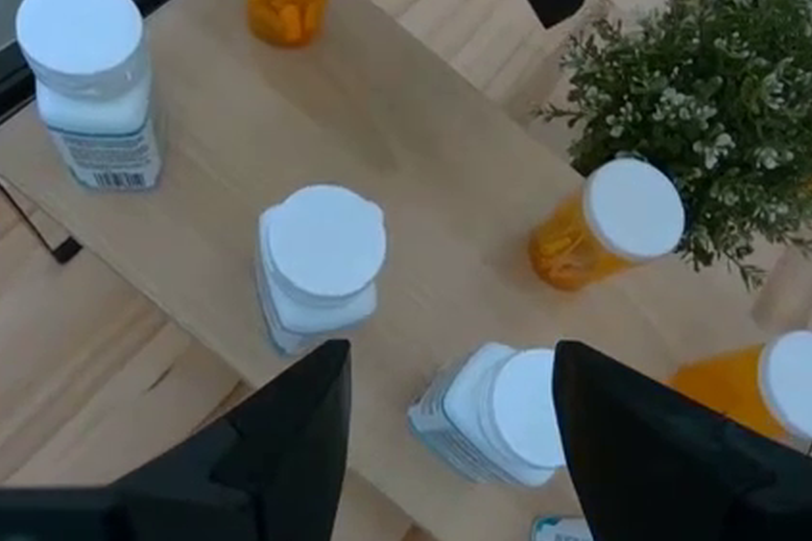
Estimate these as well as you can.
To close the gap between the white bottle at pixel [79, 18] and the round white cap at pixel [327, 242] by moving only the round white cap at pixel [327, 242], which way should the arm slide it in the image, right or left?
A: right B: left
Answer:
B
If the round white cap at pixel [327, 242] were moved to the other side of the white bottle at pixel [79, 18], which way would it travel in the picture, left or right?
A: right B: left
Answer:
B
